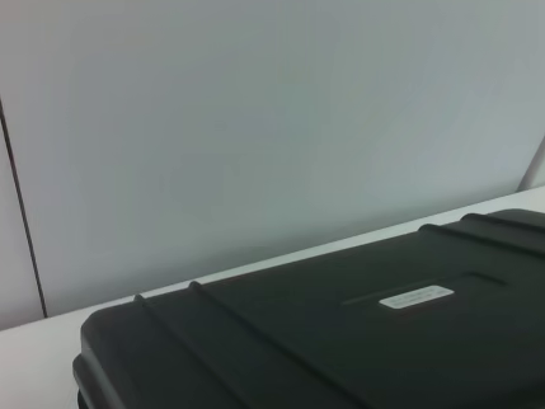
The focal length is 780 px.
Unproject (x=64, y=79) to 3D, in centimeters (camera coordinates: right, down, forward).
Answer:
(-10.6, -6.4, 40.0)

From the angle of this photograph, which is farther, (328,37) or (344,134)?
(344,134)

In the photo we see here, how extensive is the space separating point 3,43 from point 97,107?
0.206ft

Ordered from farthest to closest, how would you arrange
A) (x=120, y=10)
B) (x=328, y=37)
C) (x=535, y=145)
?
(x=535, y=145), (x=328, y=37), (x=120, y=10)

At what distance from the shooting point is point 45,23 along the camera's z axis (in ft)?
1.227

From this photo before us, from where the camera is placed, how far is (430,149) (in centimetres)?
56.6

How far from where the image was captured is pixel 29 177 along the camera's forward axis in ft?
1.434

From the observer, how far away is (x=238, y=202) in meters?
0.522

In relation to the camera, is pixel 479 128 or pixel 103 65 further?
pixel 479 128

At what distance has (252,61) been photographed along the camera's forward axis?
1.446 feet

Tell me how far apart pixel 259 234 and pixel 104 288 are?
0.115 m

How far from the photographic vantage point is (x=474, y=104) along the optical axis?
1.807 feet

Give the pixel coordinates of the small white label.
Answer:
[418, 296]

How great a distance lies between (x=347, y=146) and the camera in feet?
1.726

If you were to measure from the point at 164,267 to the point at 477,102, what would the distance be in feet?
0.810

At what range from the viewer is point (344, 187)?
558mm

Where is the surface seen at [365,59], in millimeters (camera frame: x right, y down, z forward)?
(56, -88, 476)

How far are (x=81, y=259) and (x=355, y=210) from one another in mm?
205
